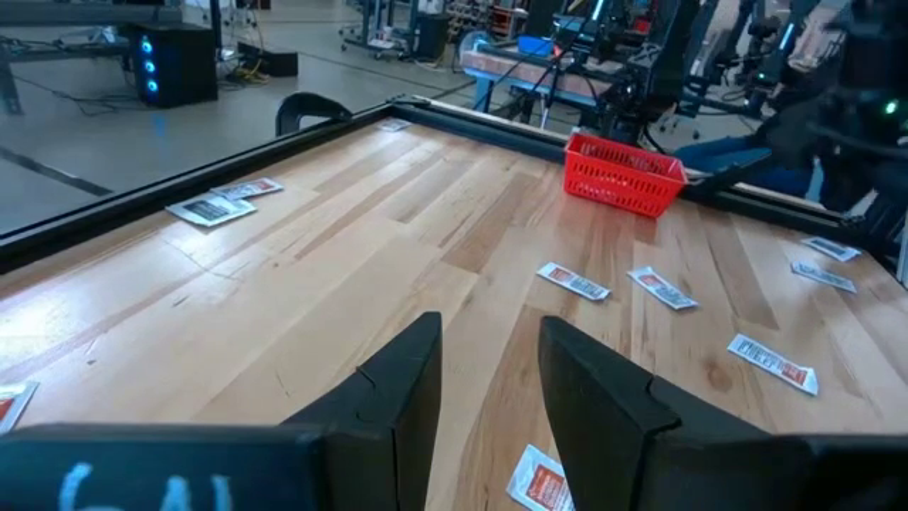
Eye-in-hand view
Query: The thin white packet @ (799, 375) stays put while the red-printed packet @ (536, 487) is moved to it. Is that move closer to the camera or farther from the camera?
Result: farther
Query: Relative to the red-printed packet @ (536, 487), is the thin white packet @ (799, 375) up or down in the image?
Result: up
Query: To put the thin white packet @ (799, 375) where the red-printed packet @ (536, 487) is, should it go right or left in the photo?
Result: left
